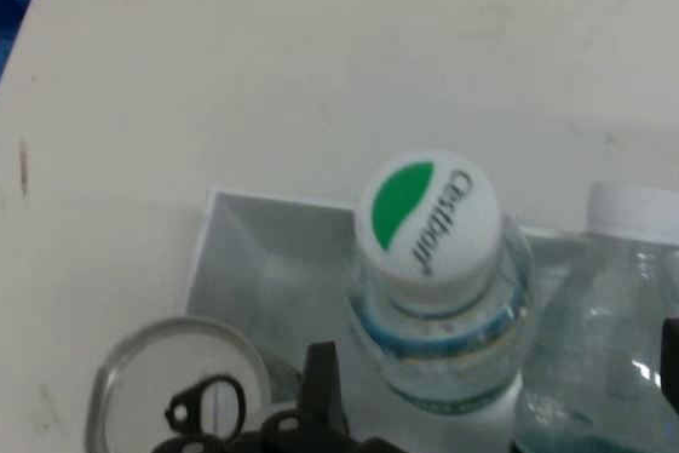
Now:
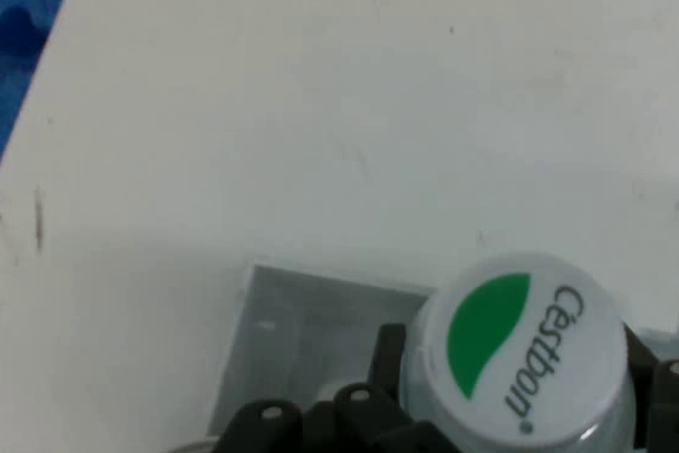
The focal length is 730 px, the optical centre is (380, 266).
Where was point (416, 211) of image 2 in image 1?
[374, 152]
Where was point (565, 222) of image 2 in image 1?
[508, 158]
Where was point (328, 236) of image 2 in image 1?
[294, 176]
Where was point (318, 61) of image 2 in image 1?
[283, 19]
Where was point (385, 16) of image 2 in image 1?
out of view
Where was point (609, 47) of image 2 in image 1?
[547, 3]
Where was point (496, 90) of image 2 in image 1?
[446, 42]
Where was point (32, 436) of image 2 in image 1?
[20, 362]
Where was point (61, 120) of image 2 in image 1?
[42, 77]
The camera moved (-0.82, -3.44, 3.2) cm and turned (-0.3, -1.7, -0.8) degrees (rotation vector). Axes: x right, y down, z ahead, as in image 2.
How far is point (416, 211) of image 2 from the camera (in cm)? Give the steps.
In image 1: (374, 152)
Lens distortion: small
Corrected for the turn = (374, 152) rotated by (0.3, 1.7, 0.8) degrees = (397, 148)
Shift in y = 148 − 211 = -63 px
Pixels from centre = 148 − 266 = -118 px
Depth = (focal length × move down − pixels from centre × move ahead) ÷ shift = (730 × (-3.44) − (-118) × 3.2) ÷ (-63) = (-2511.2 − (-377.6)) ÷ (-63) = -2133.6 ÷ (-63) = 33.9 cm
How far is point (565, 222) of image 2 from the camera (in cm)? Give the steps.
In image 1: (508, 158)
Lens distortion: small
Corrected for the turn = (508, 158) rotated by (0.3, 1.7, 0.8) degrees = (532, 155)
Shift in y = 155 − 222 = -67 px
Pixels from centre = 155 − 266 = -111 px
Depth = (focal length × move down − pixels from centre × move ahead) ÷ shift = (730 × (-3.44) − (-111) × 3.2) ÷ (-67) = (-2511.2 − (-355.2)) ÷ (-67) = -2156 ÷ (-67) = 32.2 cm
